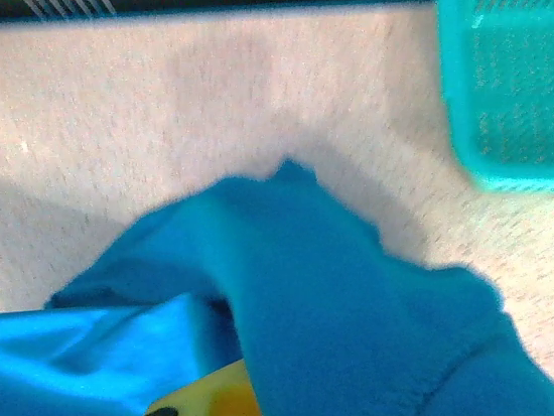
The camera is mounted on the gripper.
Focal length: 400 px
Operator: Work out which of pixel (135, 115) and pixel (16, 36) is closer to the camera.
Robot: pixel (135, 115)
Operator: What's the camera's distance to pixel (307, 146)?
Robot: 39.8 cm
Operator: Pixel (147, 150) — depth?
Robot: 43.6 cm
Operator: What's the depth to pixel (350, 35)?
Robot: 43.5 cm
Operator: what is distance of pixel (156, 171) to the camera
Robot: 42.4 cm
